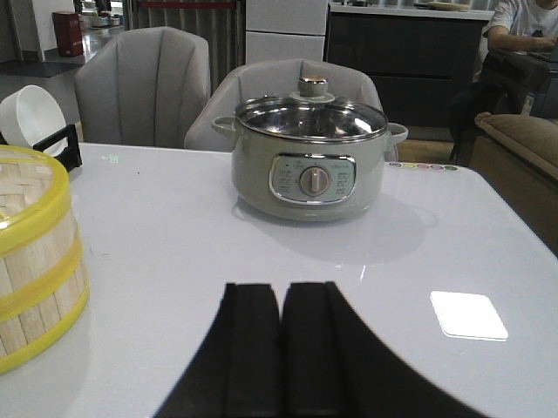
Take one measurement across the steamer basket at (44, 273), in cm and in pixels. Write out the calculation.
True size ≈ 20.0 cm
Edges: (44, 154), (44, 349)
Size in pixels = 349 - 154 = 195 px
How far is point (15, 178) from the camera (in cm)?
41.2
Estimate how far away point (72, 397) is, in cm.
37.1
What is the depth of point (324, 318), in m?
0.102
